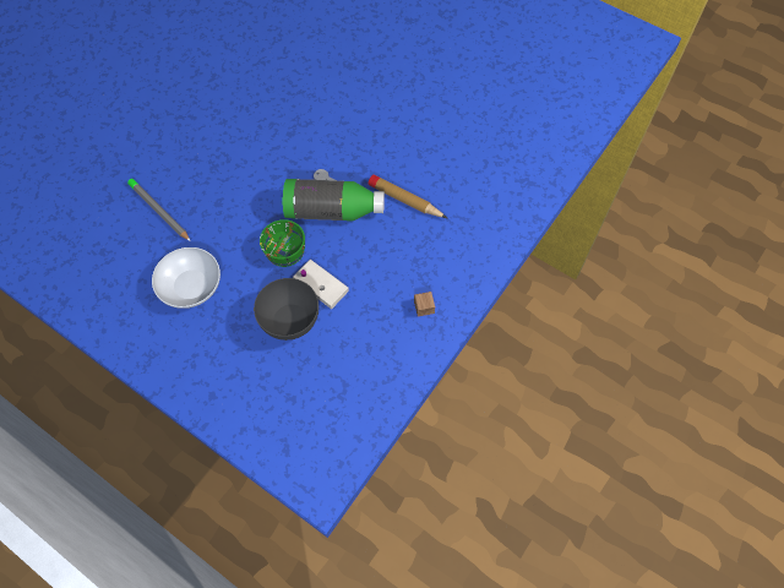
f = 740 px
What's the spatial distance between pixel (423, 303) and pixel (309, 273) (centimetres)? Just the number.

16.1

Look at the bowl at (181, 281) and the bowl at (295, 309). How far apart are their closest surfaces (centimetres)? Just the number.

6.5

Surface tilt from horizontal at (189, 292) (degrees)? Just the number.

1

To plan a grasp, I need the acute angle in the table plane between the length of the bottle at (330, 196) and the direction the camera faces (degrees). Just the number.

86

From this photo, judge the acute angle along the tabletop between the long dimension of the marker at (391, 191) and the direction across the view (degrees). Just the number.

31

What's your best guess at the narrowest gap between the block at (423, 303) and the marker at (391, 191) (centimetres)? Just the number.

12.3

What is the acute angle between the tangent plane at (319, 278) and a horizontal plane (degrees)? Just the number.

1

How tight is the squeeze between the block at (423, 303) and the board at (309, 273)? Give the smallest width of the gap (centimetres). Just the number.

8.9

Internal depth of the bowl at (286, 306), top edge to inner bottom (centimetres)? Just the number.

4.1

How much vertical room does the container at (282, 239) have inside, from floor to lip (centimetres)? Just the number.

2.2

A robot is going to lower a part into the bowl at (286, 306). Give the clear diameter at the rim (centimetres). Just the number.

8.0

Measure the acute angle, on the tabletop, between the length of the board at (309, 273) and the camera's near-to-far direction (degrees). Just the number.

49

